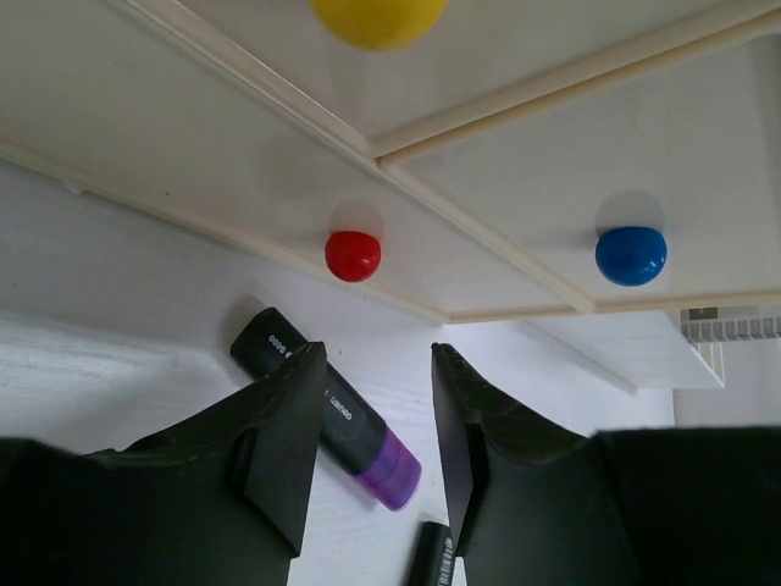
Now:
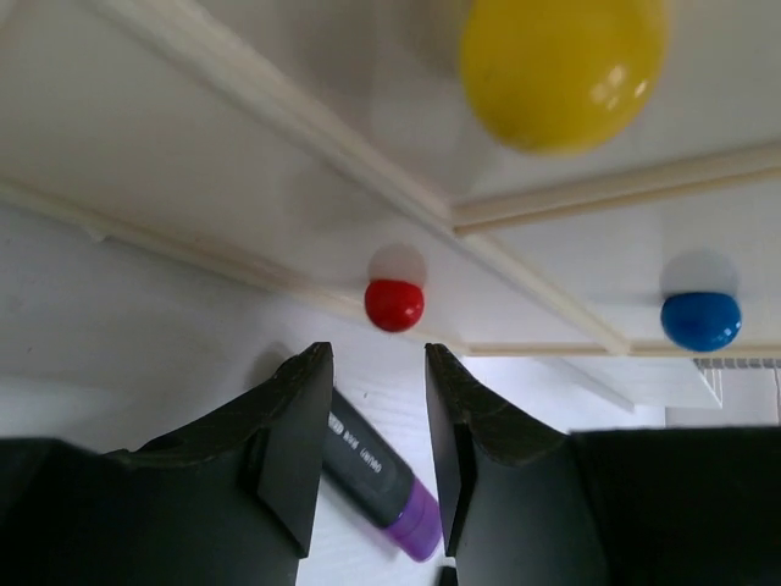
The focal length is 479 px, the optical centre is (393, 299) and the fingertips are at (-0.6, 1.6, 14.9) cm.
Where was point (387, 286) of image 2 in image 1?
[345, 238]
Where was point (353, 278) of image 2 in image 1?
[314, 233]
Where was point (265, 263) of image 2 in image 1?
[228, 217]
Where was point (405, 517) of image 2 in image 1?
[378, 464]
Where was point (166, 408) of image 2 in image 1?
[142, 349]
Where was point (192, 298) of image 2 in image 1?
[163, 250]
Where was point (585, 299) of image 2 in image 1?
[528, 243]
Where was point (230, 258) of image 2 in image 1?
[196, 213]
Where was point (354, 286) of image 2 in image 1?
[317, 242]
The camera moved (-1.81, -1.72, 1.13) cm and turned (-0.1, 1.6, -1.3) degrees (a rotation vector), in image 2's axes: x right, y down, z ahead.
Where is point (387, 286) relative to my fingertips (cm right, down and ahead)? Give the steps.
In image 1: (345, 238)
Lens distortion: small
Corrected for the turn = (345, 238) rotated by (0.1, -1.6, 1.3) degrees = (333, 236)
Disparity in x = 333 - 387 = -54 px
Pixels from centre = 333 - 393 = -60 px
Depth = (focal length * move right - pixels from centre * move ahead) / disparity = (479 * (-1.81) - (-60) * 1.13) / (-54) = (-866.99 - (-67.8)) / (-54) = -799.19 / (-54) = 14.8 cm
Right of the camera = (x - centre x) * depth / focal length = (387 - 393) * 14.8 / 479 = -0.2 cm
Down from the camera = (y - centre y) * depth / focal length = (286 - 299) * 14.8 / 479 = -0.4 cm
From the fingertips = (right, down, depth) - fingertips = (-0.2, -0.4, 14.8) - (-0.6, 1.6, 14.9) = (0.4, -2.0, -0.1) cm
Would closing now pinch that exact spot? maybe
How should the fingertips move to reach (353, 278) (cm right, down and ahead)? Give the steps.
In image 1: (314, 233)
Lens distortion: small
Corrected for the turn = (314, 233) rotated by (0.1, -1.6, 1.3) degrees = (302, 230)
Disparity in x = 302 - 353 = -51 px
Pixels from centre = 302 - 393 = -91 px
Depth = (focal length * move right - pixels from centre * move ahead) / disparity = (479 * (-1.81) - (-91) * 1.13) / (-51) = (-866.99 - (-102.83)) / (-51) = -764.16 / (-51) = 15.0 cm
Right of the camera = (x - centre x) * depth / focal length = (353 - 393) * 15.0 / 479 = -1.3 cm
Down from the camera = (y - centre y) * depth / focal length = (278 - 299) * 15.0 / 479 = -0.7 cm
From the fingertips = (right, down, depth) - fingertips = (-1.3, -0.7, 15.0) - (-0.6, 1.6, 14.9) = (-0.7, -2.3, 0.1) cm
Would closing now pinch that exact spot? no
